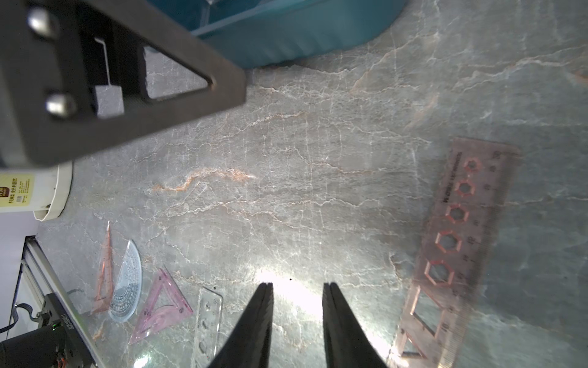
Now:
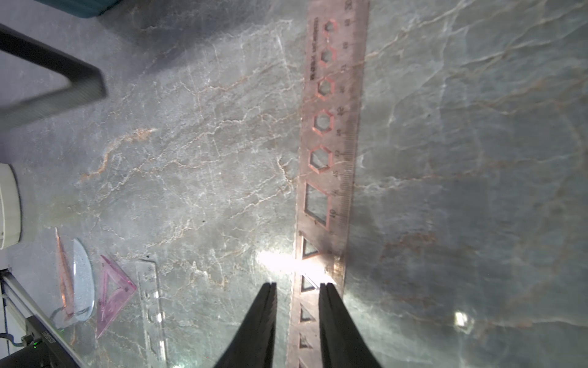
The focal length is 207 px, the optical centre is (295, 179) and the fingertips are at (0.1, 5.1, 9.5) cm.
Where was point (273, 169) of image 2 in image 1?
[383, 262]
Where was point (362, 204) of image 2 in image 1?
[478, 329]
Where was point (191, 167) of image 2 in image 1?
[288, 226]
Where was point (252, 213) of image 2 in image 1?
[349, 292]
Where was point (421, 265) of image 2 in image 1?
out of view
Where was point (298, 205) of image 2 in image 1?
[406, 305]
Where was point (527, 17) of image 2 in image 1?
out of view
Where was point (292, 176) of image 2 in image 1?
[403, 275]
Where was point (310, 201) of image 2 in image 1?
[419, 305]
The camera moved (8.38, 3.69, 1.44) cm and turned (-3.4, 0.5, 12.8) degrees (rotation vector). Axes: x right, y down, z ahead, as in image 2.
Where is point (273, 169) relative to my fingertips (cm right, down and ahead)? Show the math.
Match in image 1: (383, 262)
Lens distortion: small
Corrected for the turn = (383, 262) rotated by (3.4, -0.5, -12.8) degrees = (394, 227)
Shift in x = 394 - 273 = 121 px
Pixels from centre = 394 - 295 = 99 px
Depth = (focal length · move right - pixels from centre · move ahead) / shift = (207 · 8.38 - 99 · 1.44) / 121 = (1734.66 - 142.56) / 121 = 1592.1 / 121 = 13.2 cm
Right of the camera = (x - centre x) · depth / focal length = (273 - 295) · 13.2 / 207 = -1.4 cm
Down from the camera = (y - centre y) · depth / focal length = (169 - 179) · 13.2 / 207 = -0.6 cm
Offset = (right, down, depth) - fingertips = (-1.4, -0.6, 13.2) - (0.1, 5.1, 9.5) = (-1.5, -5.7, 3.7) cm
Is that point where the fingertips would close? no
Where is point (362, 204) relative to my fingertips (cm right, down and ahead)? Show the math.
Match in image 1: (478, 329)
Lens distortion: small
Corrected for the turn = (478, 329) rotated by (3.4, -0.5, -12.8) degrees = (495, 269)
Shift in x = 495 - 362 = 133 px
Pixels from centre = 495 - 295 = 200 px
Depth = (focal length · move right - pixels from centre · move ahead) / shift = (207 · 8.38 - 200 · 1.44) / 133 = (1734.66 - 288) / 133 = 1446.66 / 133 = 10.9 cm
Right of the camera = (x - centre x) · depth / focal length = (362 - 295) · 10.9 / 207 = 3.5 cm
Down from the camera = (y - centre y) · depth / focal length = (204 - 179) · 10.9 / 207 = 1.3 cm
Offset = (right, down, depth) - fingertips = (3.5, 1.3, 10.9) - (0.1, 5.1, 9.5) = (3.4, -3.8, 1.4) cm
Is that point where the fingertips would close? no
